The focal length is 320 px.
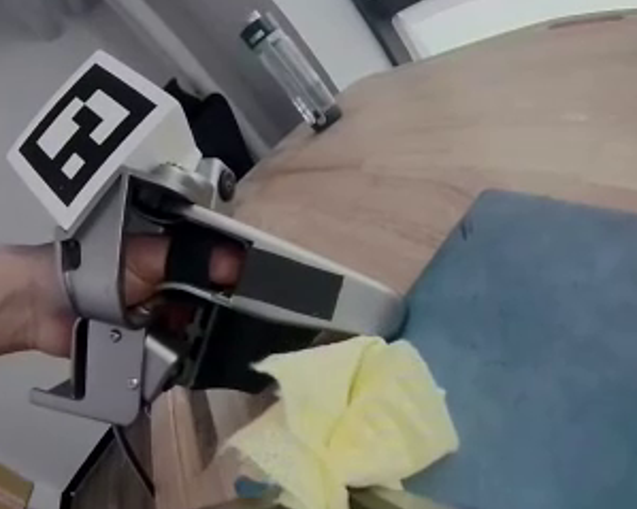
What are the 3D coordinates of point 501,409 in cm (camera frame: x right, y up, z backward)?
(6.3, -5.1, -9.1)

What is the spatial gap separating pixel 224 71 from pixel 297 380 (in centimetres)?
174.1

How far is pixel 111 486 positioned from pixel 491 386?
252.2cm

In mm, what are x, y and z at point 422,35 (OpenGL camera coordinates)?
(348, 785, -1039)

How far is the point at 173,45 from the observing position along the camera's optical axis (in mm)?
1362

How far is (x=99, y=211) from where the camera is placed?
10.9cm

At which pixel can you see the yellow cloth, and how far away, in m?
(341,412), 0.101 m

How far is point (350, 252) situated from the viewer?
0.246 metres

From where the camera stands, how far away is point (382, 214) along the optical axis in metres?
0.260

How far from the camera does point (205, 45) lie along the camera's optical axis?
144.5cm

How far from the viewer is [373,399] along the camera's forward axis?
4.12 inches

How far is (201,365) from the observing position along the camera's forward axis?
167 millimetres

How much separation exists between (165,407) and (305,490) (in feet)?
0.790

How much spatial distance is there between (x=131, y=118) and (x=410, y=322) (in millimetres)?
147

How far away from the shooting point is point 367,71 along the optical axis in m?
1.113

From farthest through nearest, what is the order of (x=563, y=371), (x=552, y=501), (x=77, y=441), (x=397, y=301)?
1. (x=77, y=441)
2. (x=397, y=301)
3. (x=563, y=371)
4. (x=552, y=501)

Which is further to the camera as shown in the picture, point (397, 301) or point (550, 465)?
point (397, 301)

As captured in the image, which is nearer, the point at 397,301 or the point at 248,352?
the point at 397,301
